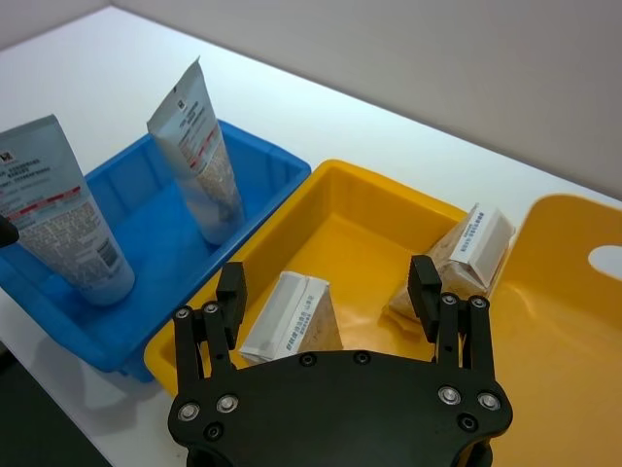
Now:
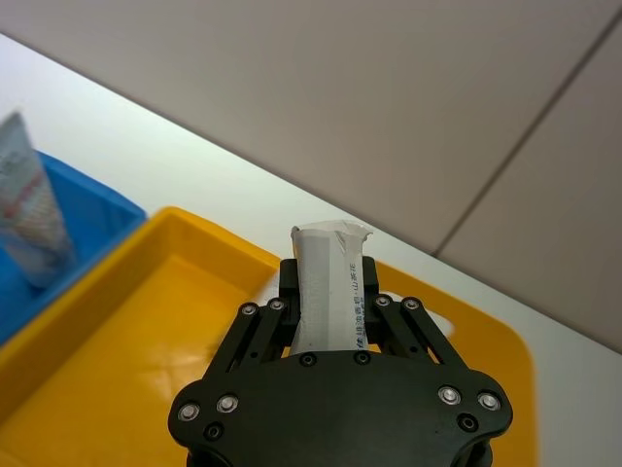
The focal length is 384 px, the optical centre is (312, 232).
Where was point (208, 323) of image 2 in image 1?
[376, 283]
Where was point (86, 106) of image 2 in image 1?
[238, 78]
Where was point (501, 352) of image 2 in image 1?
out of view
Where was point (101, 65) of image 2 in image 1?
[249, 37]
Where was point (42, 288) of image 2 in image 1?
[217, 245]
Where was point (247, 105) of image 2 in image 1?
[399, 51]
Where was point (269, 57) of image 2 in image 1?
out of view
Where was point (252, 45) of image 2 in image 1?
out of view
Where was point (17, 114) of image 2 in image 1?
[197, 65]
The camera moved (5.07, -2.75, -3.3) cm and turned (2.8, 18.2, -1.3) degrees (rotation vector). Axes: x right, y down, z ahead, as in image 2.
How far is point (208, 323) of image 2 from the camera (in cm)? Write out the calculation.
Match in image 1: (376, 283)
Lens distortion: small
With the camera's turn undone = (376, 283) rotated by (-2.8, -18.2, 1.3) degrees = (252, 302)
Parallax in x = 252 - 208 = 44 px
Pixels from centre = 252 - 312 = -60 px
Depth = (focal length * move right - pixels from centre * move ahead) / parallax = (384 * 5.07 - (-60) * (-3.3)) / 44 = (1946.88 - 198) / 44 = 1748.88 / 44 = 39.7 cm
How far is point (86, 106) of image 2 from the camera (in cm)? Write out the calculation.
Match in image 1: (238, 78)
Lens distortion: small
With the camera's turn undone = (238, 78) rotated by (-2.8, -18.2, 1.3) degrees = (105, 79)
Parallax in y = 79 - 106 = -27 px
Pixels from centre = 79 - 232 = -153 px
Depth = (focal length * move down - pixels from centre * move ahead) / parallax = (384 * (-2.75) - (-153) * (-3.3)) / (-27) = (-1056 - 504.9) / (-27) = -1560.9 / (-27) = 57.8 cm
